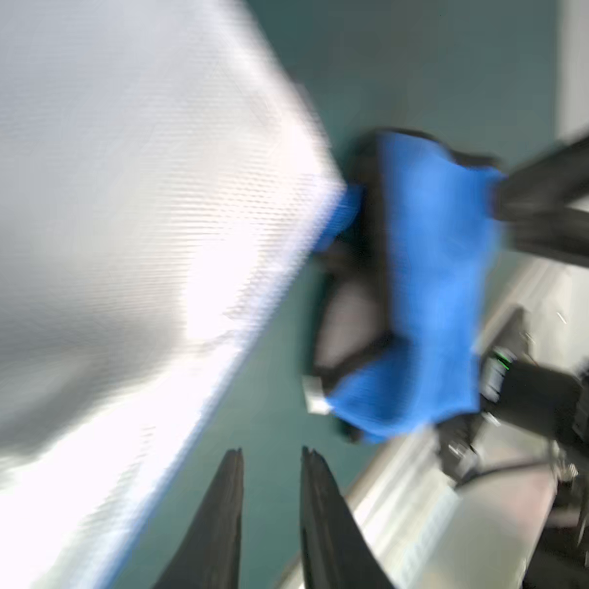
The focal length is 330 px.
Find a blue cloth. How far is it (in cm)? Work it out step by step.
Pixel: (416, 387)
Opposite edges: (397, 434), (450, 157)
Span in the image = √((450 - 397)² + (434 - 157)²) = 282 px
Physical span ≈ 14.0 cm
Depth = focal length · physical span / span in the image = 330 · 14.0 / 282 = 16.4 cm
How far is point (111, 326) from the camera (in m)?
0.11
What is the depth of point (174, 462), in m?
0.13
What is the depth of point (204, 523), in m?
0.07
